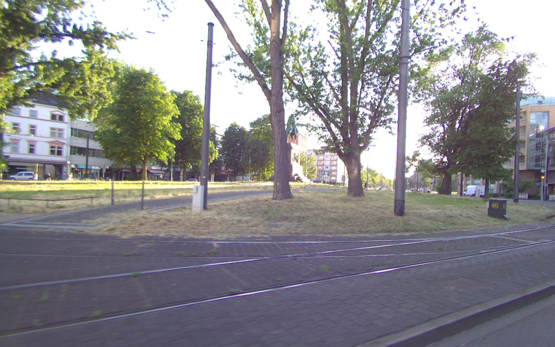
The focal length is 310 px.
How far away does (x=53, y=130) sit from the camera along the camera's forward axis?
66.7 m

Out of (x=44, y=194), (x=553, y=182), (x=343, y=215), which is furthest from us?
(x=553, y=182)

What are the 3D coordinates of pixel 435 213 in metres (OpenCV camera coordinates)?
(7.55, 1.85, 14.61)

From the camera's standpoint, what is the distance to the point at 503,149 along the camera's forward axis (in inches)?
1215

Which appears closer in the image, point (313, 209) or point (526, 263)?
point (526, 263)

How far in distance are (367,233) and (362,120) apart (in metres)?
12.2

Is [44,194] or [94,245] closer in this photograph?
[94,245]

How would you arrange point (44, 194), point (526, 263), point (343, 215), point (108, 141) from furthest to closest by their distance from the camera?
1. point (108, 141)
2. point (44, 194)
3. point (343, 215)
4. point (526, 263)

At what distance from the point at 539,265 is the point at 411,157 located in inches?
1065

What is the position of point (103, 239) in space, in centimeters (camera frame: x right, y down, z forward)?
(-427, 157, 744)

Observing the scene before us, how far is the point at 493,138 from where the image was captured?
30915 millimetres

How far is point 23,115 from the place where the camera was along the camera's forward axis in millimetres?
62775

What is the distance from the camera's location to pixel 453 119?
121 ft

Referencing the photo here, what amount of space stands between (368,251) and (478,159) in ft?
104

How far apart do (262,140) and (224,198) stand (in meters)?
54.0

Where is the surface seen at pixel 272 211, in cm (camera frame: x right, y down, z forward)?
(-18, 139, 1155)

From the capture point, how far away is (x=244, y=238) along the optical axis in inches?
322

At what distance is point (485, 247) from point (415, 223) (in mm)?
3087

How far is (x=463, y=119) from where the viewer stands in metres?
42.1

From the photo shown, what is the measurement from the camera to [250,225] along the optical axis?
9457 mm

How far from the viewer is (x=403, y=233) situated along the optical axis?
9.86 metres

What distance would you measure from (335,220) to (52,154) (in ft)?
249

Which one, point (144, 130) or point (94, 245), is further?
point (144, 130)
